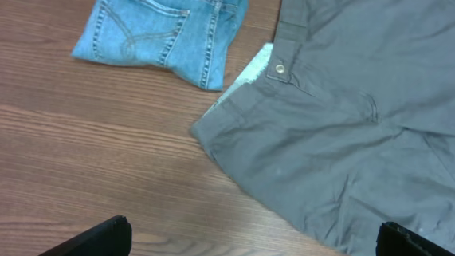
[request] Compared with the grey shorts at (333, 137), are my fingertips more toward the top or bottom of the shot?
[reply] Bottom.
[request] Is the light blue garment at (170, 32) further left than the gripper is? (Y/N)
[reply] Y.
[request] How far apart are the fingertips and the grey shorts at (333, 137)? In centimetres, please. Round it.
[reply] 38 cm.
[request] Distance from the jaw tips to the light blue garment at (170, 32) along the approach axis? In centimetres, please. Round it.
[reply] 35 cm.
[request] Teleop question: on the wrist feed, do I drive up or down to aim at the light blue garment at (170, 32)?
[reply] Up.
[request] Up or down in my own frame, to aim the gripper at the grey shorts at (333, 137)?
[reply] Down.
